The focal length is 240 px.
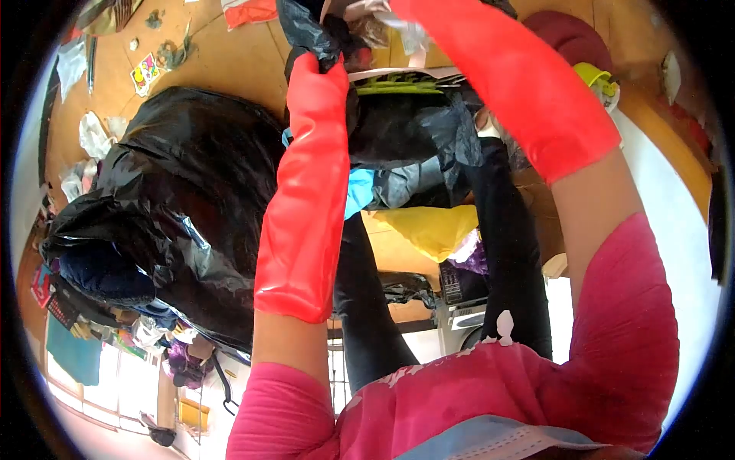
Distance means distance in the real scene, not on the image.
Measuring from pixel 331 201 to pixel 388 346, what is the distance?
420 mm

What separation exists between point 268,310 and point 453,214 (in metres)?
0.610

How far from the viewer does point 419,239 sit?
74.1 cm

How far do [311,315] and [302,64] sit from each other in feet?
1.030

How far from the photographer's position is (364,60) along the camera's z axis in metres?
0.382

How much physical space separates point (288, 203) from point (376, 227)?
0.674m

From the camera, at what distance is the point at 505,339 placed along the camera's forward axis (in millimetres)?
196

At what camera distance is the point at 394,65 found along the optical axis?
38.5 cm

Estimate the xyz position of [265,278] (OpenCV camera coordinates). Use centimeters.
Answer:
(-11.9, 6.0, 25.0)

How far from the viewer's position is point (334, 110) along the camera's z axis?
0.266 m

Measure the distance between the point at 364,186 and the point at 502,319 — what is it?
17.48 inches

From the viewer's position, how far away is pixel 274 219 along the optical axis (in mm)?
264

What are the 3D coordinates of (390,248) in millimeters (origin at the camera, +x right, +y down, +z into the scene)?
(111, 116, 1227)

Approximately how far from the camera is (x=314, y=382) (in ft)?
0.626

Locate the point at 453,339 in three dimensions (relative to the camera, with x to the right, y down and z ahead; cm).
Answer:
(50.4, 67.6, 122.3)

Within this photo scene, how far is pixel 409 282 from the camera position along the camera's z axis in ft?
4.245

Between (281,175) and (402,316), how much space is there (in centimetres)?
190.2

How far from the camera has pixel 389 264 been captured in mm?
1280
